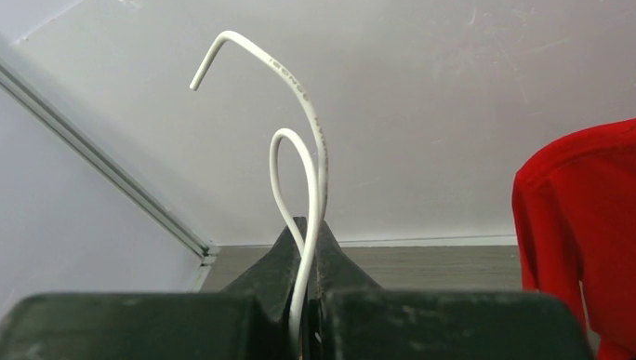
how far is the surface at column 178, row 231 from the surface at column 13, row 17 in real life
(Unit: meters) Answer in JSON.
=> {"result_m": 0.551}
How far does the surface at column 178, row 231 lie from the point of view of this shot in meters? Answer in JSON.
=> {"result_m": 0.994}
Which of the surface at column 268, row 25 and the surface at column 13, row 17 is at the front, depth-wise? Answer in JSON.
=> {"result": "surface at column 268, row 25"}
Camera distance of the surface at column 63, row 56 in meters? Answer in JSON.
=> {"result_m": 0.659}
